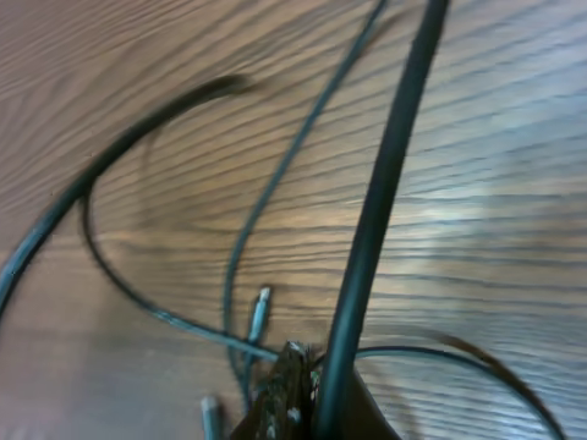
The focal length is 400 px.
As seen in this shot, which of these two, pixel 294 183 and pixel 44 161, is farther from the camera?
pixel 44 161

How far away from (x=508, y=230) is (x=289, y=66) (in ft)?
0.429

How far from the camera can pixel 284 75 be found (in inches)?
8.07

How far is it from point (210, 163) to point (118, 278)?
0.117 metres

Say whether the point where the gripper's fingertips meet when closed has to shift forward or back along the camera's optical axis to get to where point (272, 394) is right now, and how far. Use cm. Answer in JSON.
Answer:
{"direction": "back", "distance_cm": 2.4}

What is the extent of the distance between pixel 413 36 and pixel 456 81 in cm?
2.8

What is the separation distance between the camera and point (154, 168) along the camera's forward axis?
0.259m

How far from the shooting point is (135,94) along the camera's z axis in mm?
263

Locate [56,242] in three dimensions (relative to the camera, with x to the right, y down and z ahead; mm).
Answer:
(-183, 18, 321)

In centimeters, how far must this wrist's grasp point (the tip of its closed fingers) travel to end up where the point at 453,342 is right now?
10.2

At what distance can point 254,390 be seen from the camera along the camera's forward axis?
23.0cm

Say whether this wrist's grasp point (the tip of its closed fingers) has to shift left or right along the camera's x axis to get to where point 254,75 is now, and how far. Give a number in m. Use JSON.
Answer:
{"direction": "left", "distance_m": 0.027}

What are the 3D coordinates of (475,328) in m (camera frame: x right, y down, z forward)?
(0.079, 0.047, 0.166)

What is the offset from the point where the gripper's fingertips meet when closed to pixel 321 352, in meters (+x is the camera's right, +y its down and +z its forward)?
(0.008, 0.035, 0.112)

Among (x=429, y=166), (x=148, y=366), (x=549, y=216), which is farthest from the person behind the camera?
(x=148, y=366)

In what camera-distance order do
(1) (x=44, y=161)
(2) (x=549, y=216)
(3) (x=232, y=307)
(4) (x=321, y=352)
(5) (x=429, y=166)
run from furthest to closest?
(1) (x=44, y=161) > (3) (x=232, y=307) > (4) (x=321, y=352) > (5) (x=429, y=166) > (2) (x=549, y=216)

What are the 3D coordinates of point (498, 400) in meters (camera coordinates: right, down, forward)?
(0.088, 0.077, 0.163)

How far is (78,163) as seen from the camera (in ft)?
0.983

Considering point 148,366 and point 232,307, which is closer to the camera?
point 232,307

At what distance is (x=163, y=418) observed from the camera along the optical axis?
275 millimetres

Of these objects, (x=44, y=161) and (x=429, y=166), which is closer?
(x=429, y=166)

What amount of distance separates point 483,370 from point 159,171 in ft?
0.699

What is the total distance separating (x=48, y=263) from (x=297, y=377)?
0.322 meters

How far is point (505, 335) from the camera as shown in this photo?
0.160 meters

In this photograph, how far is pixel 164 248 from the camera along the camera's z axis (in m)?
0.260

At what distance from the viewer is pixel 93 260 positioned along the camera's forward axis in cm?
29.9

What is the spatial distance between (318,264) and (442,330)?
67 millimetres
